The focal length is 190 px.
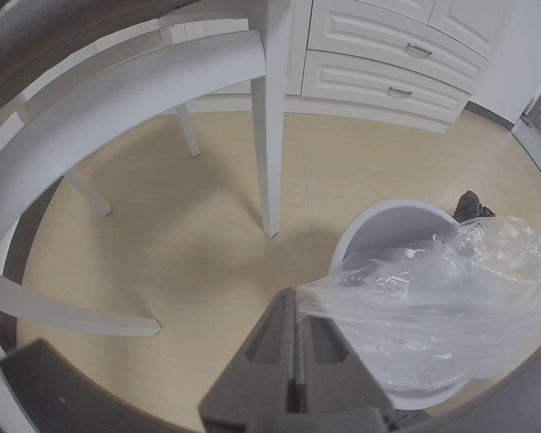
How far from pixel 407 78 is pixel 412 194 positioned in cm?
45.8

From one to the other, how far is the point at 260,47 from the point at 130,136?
0.808 metres

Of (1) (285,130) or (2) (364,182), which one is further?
(1) (285,130)

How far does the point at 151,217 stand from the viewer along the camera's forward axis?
1.521 feet

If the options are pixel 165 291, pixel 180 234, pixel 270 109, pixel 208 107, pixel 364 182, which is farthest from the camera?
pixel 208 107

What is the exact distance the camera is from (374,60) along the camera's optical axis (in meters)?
0.443

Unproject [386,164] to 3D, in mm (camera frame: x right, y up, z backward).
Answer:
(397, 173, -546)

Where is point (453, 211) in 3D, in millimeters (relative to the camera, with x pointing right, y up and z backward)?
(607, 0, -449)

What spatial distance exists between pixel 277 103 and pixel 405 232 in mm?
237

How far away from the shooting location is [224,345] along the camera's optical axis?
12.86 inches

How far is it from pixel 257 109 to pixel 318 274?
342 mm

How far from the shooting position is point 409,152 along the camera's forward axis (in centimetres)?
58.2

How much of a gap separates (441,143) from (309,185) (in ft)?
2.456

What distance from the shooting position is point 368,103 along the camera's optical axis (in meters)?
0.602

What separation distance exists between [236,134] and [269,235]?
16.03 inches

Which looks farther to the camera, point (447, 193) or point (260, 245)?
point (447, 193)

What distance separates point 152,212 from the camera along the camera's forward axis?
47.2cm

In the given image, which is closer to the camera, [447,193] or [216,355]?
[216,355]

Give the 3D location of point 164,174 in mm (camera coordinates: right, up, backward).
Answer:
(-331, 124, -537)

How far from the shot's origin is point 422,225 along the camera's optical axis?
0.204m

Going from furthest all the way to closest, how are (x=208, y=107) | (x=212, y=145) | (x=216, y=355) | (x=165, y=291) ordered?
(x=208, y=107), (x=212, y=145), (x=165, y=291), (x=216, y=355)

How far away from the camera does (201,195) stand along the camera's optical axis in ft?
1.629

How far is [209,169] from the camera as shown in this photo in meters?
0.542
